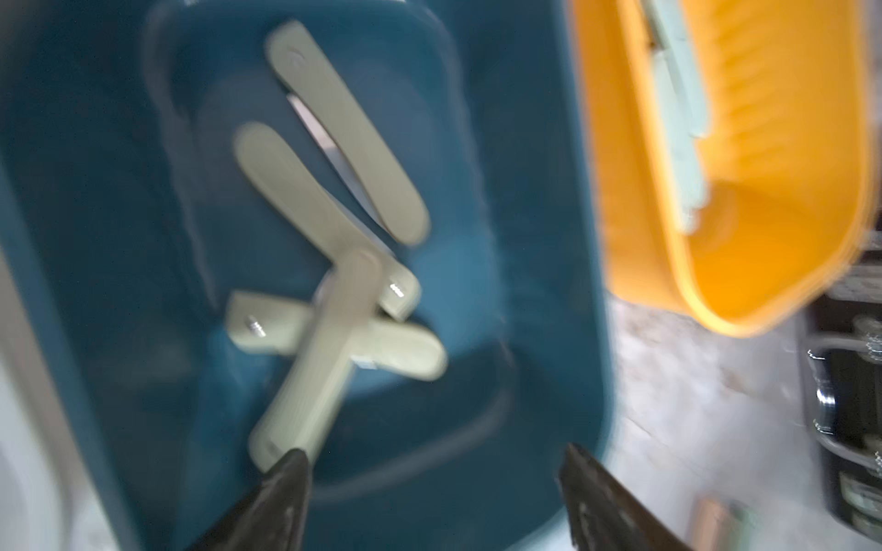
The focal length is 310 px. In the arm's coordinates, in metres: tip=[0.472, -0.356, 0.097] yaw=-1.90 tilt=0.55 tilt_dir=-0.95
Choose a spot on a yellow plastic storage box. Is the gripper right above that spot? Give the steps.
Yellow plastic storage box: at (788, 146)
Spot straight below the gripper: (389, 385)
Error right in the image ≈ 0.246 m
Error up in the image ≈ 0.131 m
Image right, in the arm's axes = (cos(yaw), sin(yaw)) = (cos(-1.90), sin(-1.90)) = (-0.323, -0.946)
Image up, in the arm's axes = (-sin(yaw), cos(yaw)) = (0.946, -0.323)
Move = error right × image right + error up × image up = 0.246 × (-0.323, -0.946) + 0.131 × (0.946, -0.323) = (0.044, -0.275) m
Goal = tip + move = (0.472, -0.356) + (0.044, -0.275) = (0.516, -0.631) m
Distance to move = √(0.044² + (-0.275)²) = 0.278 m
Lined up (within 0.02 m)? 0.278 ≥ 0.02, so no
